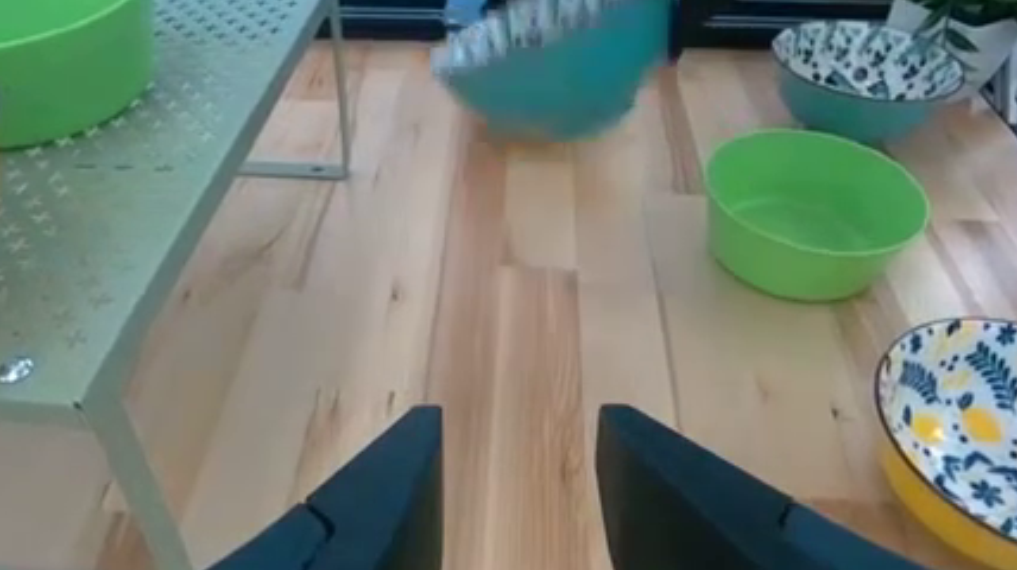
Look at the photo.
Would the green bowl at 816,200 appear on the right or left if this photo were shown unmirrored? Right.
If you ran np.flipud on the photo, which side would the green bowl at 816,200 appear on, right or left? Right.
